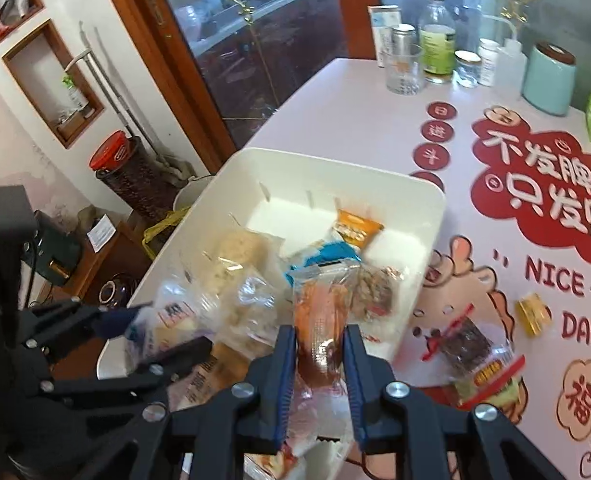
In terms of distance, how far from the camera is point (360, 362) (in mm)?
91

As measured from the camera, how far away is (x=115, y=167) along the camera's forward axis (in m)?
1.00

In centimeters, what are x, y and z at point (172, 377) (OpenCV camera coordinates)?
(-6.6, 7.0, 13.2)

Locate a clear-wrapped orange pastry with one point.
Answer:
[320,316]

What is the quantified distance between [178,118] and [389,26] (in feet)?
2.99

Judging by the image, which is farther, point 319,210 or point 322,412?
point 319,210

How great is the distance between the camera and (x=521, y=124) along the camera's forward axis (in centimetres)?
37.1

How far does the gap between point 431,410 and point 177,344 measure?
135mm

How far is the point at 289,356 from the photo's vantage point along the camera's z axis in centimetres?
9.9

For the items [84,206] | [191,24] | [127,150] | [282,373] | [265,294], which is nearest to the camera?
[282,373]

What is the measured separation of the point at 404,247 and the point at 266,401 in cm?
26.4

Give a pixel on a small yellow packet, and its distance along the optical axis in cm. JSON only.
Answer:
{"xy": [534, 313], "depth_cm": 21.0}

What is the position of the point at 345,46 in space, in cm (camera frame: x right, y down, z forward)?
(12.0, -50.6, 64.0)

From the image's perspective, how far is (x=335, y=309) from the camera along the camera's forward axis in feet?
0.38

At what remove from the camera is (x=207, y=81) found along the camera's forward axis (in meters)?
0.95

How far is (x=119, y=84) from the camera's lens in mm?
1002

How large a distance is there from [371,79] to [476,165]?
1.014 feet

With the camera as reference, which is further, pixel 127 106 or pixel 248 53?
pixel 127 106

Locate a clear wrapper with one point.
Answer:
[471,345]

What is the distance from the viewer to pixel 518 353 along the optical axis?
21.0 cm
